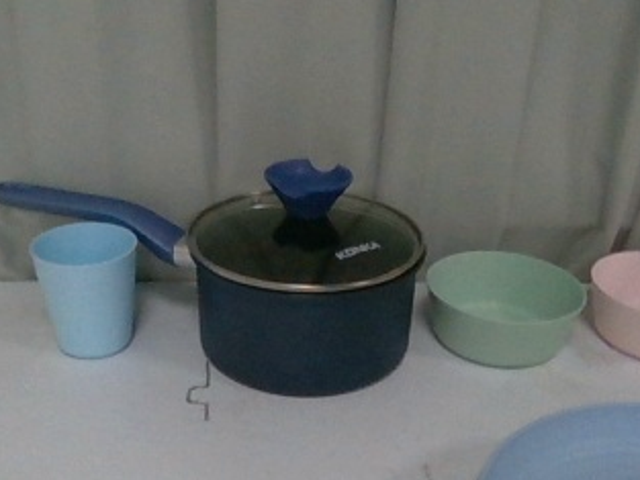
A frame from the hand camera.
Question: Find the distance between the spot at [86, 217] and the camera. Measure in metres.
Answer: 0.62 m

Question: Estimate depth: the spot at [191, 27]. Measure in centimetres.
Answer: 59 cm

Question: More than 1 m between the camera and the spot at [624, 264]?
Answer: no

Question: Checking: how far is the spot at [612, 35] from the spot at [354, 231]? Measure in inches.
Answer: 9 in

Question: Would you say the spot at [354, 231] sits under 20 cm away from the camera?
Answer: no

